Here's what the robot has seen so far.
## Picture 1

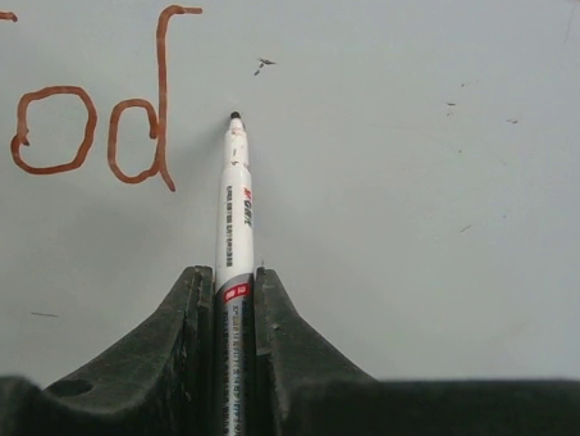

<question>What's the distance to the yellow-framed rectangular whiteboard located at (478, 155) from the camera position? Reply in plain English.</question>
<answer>The yellow-framed rectangular whiteboard located at (478, 155) sits 0.219m from the camera.</answer>
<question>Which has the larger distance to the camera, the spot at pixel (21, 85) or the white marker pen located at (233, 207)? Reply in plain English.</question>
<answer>Comparing the spot at pixel (21, 85) with the white marker pen located at (233, 207), the object at greater depth is the spot at pixel (21, 85).</answer>
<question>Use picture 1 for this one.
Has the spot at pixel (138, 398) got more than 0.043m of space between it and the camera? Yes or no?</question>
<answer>Yes</answer>
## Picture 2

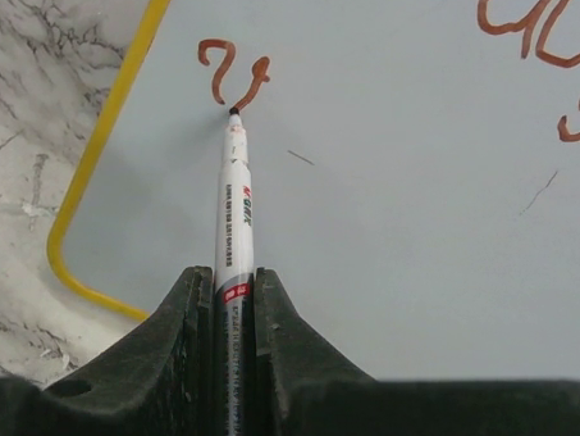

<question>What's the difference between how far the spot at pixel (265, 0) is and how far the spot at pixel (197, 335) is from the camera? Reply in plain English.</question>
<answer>The camera's distance to the spot at pixel (265, 0) is greater than its distance to the spot at pixel (197, 335) by 0.070m.</answer>
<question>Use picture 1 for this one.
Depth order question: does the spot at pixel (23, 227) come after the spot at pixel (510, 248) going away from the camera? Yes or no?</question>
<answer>No</answer>
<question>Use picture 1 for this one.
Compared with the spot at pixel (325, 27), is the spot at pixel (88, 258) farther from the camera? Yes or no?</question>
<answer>Yes</answer>
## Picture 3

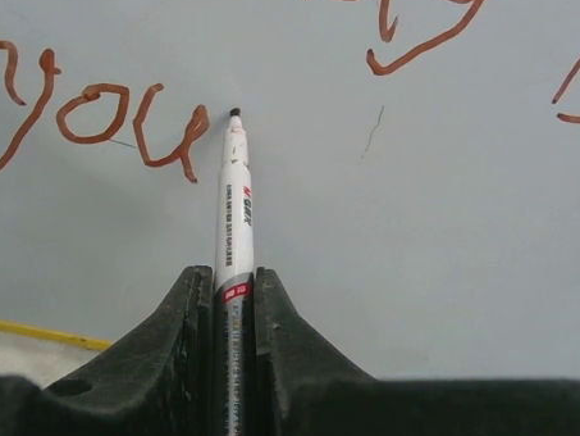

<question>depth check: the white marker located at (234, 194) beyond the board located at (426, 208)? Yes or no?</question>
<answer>No</answer>
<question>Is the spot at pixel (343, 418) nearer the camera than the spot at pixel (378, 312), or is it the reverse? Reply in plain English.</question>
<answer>Checking the spot at pixel (343, 418) against the spot at pixel (378, 312), the one with less depth is the spot at pixel (343, 418).</answer>
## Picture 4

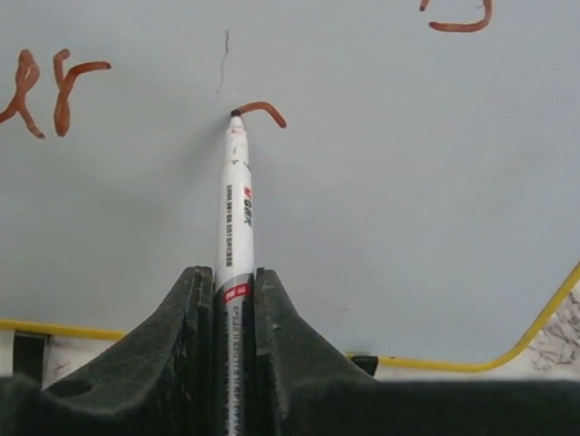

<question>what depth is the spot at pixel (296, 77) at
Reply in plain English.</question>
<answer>The distance from the camera to the spot at pixel (296, 77) is 0.190m.</answer>
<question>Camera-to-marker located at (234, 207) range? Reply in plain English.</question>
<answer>Relative to the camera, the marker located at (234, 207) sits at a depth of 0.154m.</answer>
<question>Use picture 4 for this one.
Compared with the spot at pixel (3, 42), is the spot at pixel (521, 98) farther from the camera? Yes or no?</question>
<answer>Yes</answer>
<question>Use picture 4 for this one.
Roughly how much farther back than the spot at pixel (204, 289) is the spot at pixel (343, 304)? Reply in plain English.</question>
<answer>The front-to-back separation from the spot at pixel (204, 289) back to the spot at pixel (343, 304) is 0.131m.</answer>
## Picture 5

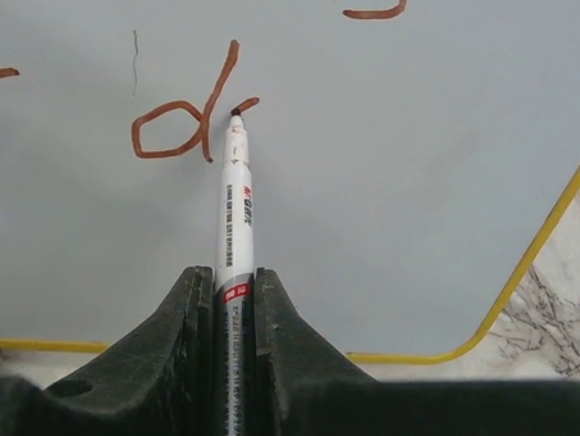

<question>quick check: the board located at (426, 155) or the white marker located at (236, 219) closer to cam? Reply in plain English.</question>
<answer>Of the board located at (426, 155) and the white marker located at (236, 219), the shallower in depth is the white marker.</answer>
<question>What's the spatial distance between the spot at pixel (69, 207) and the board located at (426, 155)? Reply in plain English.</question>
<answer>The real-world distance between the spot at pixel (69, 207) and the board located at (426, 155) is approximately 0.138m.</answer>
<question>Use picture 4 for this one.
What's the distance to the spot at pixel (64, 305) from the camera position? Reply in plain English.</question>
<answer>Looking through the camera, the spot at pixel (64, 305) is about 0.236m away.</answer>
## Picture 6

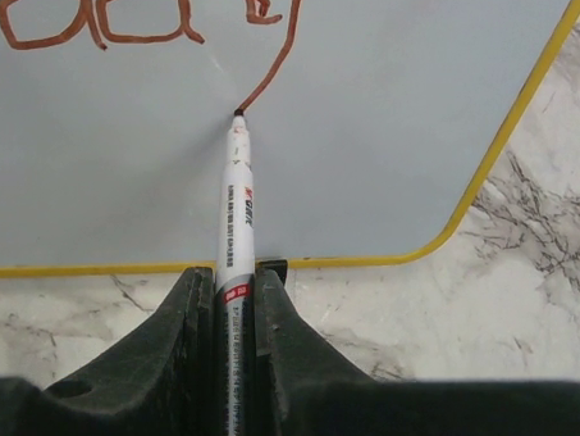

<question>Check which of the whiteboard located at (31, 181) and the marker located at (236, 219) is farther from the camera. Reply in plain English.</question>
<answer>From the camera's viewpoint, the farther of the whiteboard located at (31, 181) and the marker located at (236, 219) is the whiteboard.</answer>
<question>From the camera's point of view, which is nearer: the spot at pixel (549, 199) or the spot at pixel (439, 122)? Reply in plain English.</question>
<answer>Comparing the spot at pixel (549, 199) and the spot at pixel (439, 122), the smaller distance from the camera belongs to the spot at pixel (439, 122).</answer>
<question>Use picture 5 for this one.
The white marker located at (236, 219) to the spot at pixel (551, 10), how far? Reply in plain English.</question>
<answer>Going straight from the white marker located at (236, 219) to the spot at pixel (551, 10) covers 0.133m.</answer>
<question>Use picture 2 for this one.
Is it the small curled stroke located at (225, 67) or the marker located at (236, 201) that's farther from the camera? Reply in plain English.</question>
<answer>Out of the small curled stroke located at (225, 67) and the marker located at (236, 201), the one further from the camera is the small curled stroke.</answer>
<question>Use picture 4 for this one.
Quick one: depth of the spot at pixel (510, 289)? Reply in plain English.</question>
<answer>The estimated depth of the spot at pixel (510, 289) from the camera is 0.272m.</answer>
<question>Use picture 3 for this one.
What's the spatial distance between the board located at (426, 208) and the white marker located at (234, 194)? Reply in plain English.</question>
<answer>The real-world distance between the board located at (426, 208) and the white marker located at (234, 194) is approximately 0.102m.</answer>
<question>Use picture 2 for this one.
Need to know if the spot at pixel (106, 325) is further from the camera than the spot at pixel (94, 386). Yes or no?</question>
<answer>Yes</answer>
